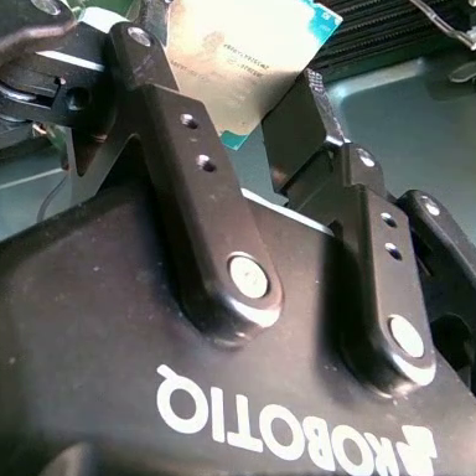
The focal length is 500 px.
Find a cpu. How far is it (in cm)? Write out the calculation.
Location: (255, 25)
Opposite edges: (168, 7), (291, 85)
Size in pixels = √((291 - 168)² + (85 - 7)²) = 146 px
Physical size ≈ 4.0 cm
Depth = focal length · physical size / size in pixels = 500 · 4.0 / 146 = 13.7 cm
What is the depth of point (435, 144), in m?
0.216
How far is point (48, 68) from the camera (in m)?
0.094
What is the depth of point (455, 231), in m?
0.108
